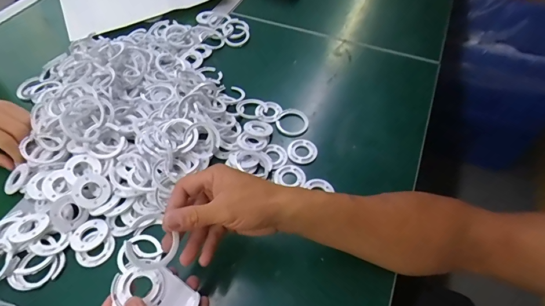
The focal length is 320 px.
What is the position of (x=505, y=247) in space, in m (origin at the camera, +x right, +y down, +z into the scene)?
(0.225, 0.091, 0.314)

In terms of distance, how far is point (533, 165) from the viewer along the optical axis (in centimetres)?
91.8

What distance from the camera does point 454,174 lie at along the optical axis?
1125 mm

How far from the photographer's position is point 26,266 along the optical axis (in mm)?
379

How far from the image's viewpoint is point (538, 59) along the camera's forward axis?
105.8cm

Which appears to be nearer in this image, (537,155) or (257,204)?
(257,204)

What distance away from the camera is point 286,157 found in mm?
480

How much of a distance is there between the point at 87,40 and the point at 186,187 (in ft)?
1.26

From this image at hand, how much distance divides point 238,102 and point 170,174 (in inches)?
6.93

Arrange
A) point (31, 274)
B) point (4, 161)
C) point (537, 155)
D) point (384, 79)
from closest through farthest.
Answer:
point (31, 274) < point (4, 161) < point (384, 79) < point (537, 155)

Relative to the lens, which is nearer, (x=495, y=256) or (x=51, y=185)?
(x=495, y=256)

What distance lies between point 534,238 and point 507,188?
92.2 cm

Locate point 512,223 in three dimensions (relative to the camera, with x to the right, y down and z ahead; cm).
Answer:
(23.7, 7.0, 32.1)

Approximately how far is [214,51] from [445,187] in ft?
3.20

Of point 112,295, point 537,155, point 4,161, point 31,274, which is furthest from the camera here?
point 537,155

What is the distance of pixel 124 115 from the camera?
0.48 m

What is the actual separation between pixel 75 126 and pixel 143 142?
0.337ft

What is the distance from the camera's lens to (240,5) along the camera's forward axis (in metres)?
0.76

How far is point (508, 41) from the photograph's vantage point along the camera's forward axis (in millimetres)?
1301

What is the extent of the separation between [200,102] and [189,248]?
238mm

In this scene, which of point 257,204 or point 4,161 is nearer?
point 257,204

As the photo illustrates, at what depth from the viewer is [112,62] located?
1.726 feet

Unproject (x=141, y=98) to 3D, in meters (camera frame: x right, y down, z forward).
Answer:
(-0.202, -0.085, 0.502)
